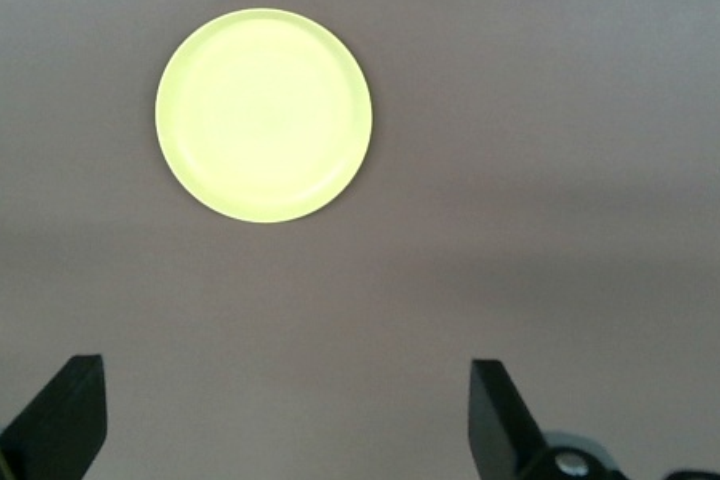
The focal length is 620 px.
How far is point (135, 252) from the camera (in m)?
0.568
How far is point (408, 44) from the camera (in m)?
0.538
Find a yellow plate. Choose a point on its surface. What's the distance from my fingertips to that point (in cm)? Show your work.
Where the fingertips would meet: pixel (294, 375), depth ~ 16.4 cm
Yellow plate: pixel (264, 114), depth ~ 54.2 cm
Forward = object depth - fingertip depth = 54.2 - 16.4 = 37.8 cm
Right of the fingertips ~ -5.1 cm
Down from the fingertips ~ -9.1 cm
Straight-line distance = sqrt(forward**2 + right**2 + down**2) = sqrt(37.8**2 + (-5.1)**2 + (-9.1)**2) = 39.2 cm
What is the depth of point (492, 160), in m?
0.557
